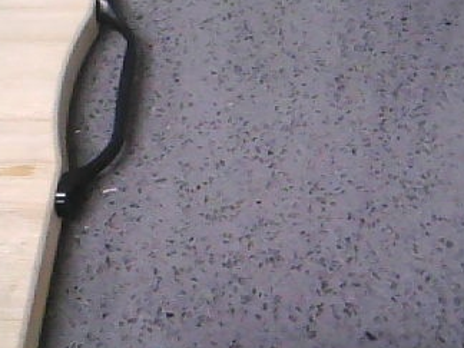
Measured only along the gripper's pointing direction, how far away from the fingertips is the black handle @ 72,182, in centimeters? The black handle @ 72,182 is 14.2cm ahead.
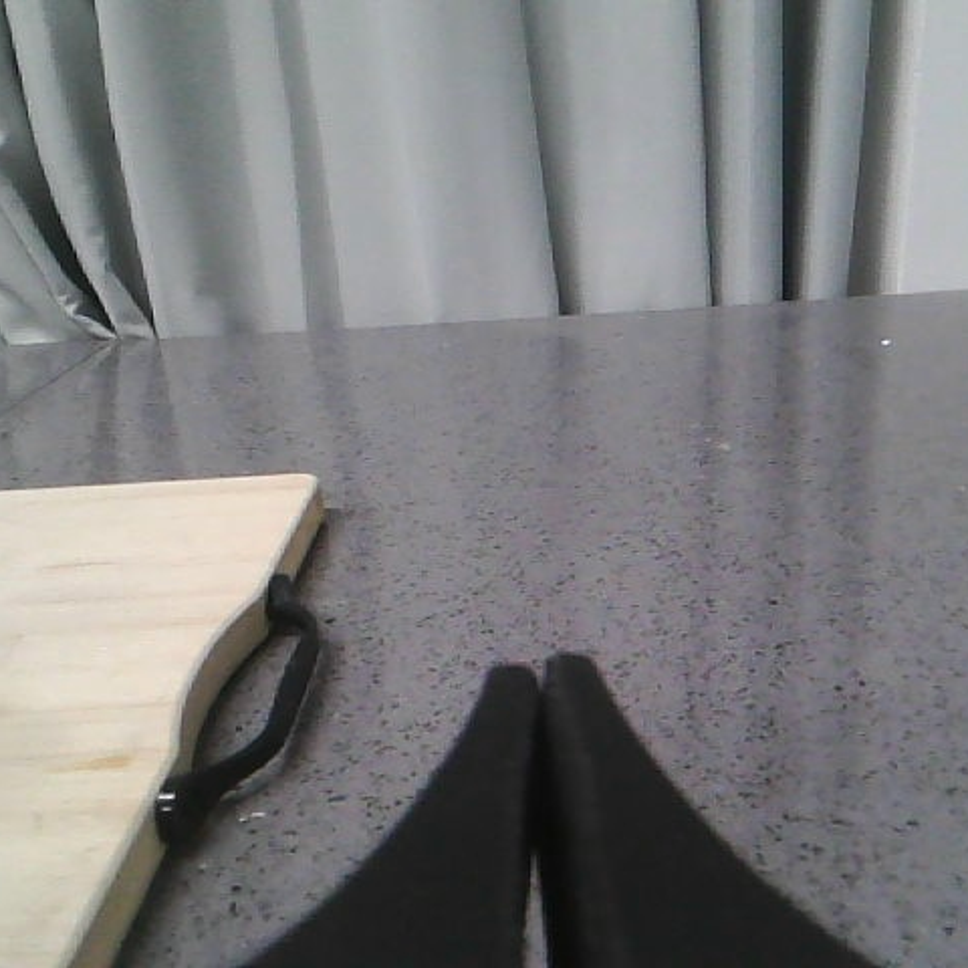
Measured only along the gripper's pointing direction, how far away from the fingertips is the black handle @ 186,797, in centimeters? The black handle @ 186,797 is 9.4cm ahead.
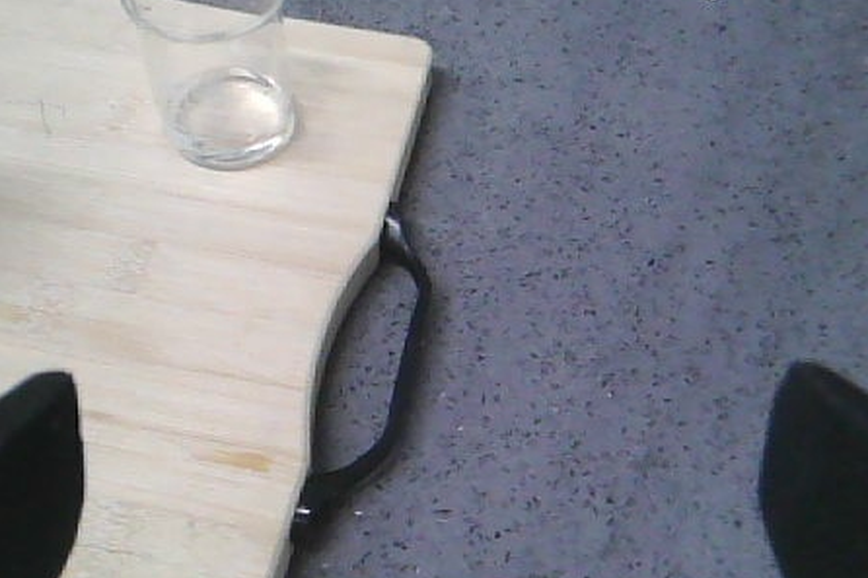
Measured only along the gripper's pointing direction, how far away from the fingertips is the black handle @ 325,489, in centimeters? The black handle @ 325,489 is 10.7cm ahead.
